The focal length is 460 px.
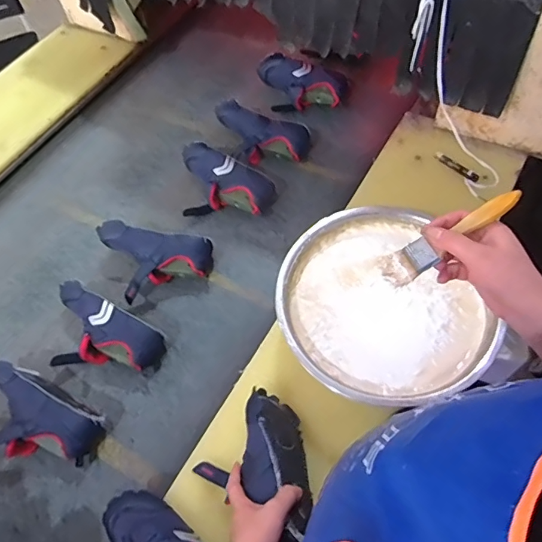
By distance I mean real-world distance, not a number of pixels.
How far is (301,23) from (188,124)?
381 millimetres

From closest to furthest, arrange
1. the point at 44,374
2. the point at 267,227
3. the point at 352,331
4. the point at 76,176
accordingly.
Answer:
the point at 352,331, the point at 44,374, the point at 267,227, the point at 76,176

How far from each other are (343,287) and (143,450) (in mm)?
424

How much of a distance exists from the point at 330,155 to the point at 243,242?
0.999 feet

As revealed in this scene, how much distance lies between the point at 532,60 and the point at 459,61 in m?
0.121

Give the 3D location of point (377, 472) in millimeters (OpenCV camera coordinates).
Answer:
(72, 137, 312)

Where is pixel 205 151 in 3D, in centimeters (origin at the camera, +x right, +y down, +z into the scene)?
(-14.3, -26.2, 100.5)

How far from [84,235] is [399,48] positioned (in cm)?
75.5

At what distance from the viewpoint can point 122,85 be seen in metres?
1.284

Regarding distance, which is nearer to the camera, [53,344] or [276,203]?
[53,344]

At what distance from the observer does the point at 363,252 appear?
2.606 feet

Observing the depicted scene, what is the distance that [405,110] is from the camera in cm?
107.2

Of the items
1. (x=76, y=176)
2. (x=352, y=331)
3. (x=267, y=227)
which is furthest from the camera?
(x=76, y=176)

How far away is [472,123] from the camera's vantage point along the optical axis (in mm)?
954

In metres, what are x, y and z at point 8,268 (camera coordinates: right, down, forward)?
(-0.555, -0.004, 0.973)

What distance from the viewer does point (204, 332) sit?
2.839 ft

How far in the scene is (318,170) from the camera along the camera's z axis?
3.431 ft

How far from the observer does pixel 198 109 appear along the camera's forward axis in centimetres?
121.1

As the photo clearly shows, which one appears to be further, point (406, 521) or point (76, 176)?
point (76, 176)

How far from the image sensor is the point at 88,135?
1189 mm

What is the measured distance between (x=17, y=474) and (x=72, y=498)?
0.109 m

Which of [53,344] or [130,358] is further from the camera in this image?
[53,344]

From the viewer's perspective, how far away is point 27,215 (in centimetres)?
103.9
